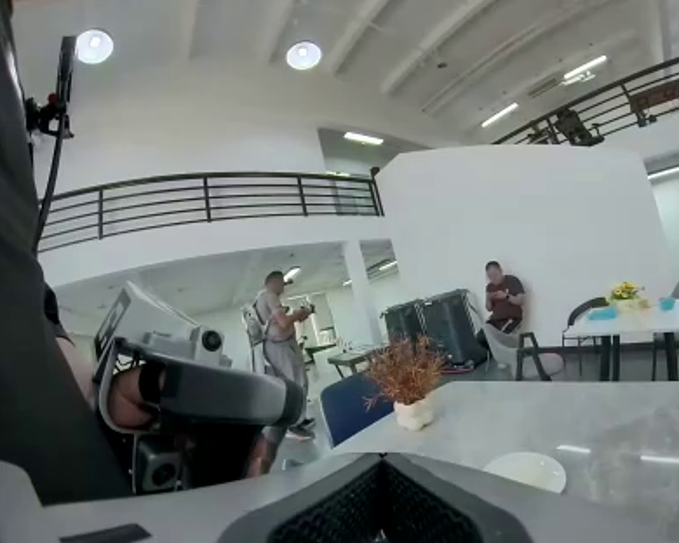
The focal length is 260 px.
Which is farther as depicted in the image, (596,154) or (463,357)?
(463,357)

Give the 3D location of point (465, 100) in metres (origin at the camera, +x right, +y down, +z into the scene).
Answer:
(3.193, -4.818, 6.267)

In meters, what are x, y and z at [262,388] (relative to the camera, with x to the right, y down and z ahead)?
(-0.041, 0.058, 0.124)

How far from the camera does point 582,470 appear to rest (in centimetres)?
24.4

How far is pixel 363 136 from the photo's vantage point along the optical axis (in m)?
5.898

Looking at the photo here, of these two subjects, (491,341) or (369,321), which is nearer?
(491,341)

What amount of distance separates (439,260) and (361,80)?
15.950ft

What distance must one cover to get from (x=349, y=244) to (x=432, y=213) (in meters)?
1.523

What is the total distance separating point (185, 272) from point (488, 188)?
5.034m

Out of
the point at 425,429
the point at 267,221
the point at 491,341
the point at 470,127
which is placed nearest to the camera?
the point at 425,429

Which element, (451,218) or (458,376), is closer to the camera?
(458,376)

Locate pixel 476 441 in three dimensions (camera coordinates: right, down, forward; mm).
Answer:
(308, 384, 468)

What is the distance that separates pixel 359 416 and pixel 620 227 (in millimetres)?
3068

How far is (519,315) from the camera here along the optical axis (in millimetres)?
2590

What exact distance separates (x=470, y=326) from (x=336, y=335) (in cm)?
448.3

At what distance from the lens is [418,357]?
0.660 metres

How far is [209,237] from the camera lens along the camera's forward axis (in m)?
3.758

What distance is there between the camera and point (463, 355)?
9.909 ft

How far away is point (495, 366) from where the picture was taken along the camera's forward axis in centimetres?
274.1

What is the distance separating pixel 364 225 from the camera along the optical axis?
4.946 metres

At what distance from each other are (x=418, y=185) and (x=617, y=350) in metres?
3.785

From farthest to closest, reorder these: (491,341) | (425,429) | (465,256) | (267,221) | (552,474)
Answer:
(267,221)
(465,256)
(491,341)
(425,429)
(552,474)

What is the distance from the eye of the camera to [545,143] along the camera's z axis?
12.155 feet
